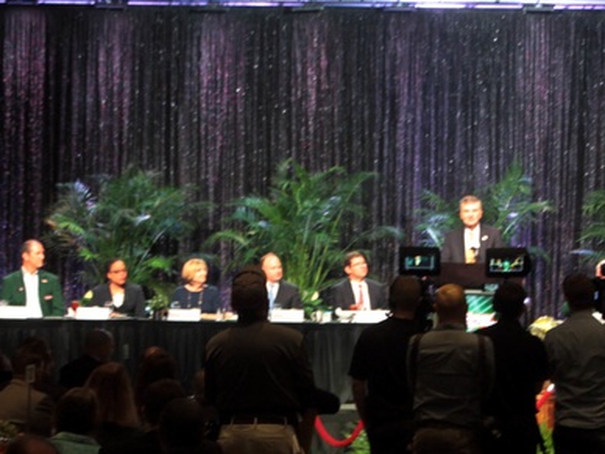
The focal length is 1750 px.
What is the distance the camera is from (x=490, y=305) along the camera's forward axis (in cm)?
1149

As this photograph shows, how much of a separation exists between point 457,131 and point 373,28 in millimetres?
1245

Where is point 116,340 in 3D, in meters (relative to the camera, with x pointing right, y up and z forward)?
(-1.37, -0.84, 13.07)

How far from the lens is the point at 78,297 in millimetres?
16597

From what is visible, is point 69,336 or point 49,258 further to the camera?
point 49,258

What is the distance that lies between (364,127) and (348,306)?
183 centimetres

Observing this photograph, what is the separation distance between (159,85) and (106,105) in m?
0.53

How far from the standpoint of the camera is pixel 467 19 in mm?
16305

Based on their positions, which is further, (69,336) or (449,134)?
(449,134)

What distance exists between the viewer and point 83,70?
1662cm

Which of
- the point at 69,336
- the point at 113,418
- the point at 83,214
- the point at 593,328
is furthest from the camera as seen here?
the point at 83,214

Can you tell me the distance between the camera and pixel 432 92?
16.4 m

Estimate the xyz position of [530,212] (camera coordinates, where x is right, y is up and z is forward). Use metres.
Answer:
(2.08, 0.13, 15.83)

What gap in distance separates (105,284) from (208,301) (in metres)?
1.32

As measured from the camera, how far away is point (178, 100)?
16572 mm

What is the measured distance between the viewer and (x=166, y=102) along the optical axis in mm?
16599

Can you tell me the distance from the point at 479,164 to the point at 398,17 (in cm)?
157

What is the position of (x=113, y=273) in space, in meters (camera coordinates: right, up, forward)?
(-1.50, -0.38, 14.13)

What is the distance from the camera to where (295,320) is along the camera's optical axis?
42.2 ft

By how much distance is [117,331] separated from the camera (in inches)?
514

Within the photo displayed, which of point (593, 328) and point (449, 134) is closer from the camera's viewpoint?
point (593, 328)

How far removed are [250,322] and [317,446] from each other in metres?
5.10

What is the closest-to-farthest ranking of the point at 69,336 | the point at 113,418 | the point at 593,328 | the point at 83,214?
the point at 113,418 → the point at 593,328 → the point at 69,336 → the point at 83,214
